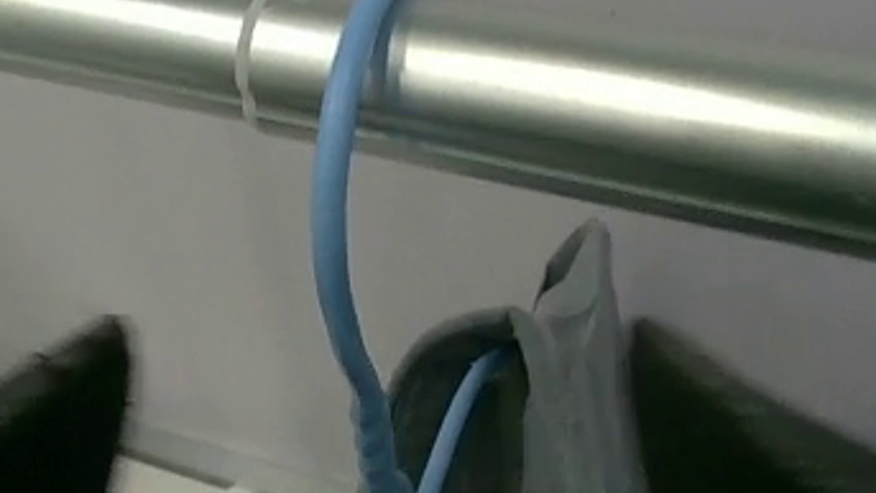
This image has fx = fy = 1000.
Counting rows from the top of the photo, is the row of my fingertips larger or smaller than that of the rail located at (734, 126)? larger
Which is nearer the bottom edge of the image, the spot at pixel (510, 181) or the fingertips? the fingertips
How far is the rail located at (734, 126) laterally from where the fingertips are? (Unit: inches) right 1.4 in
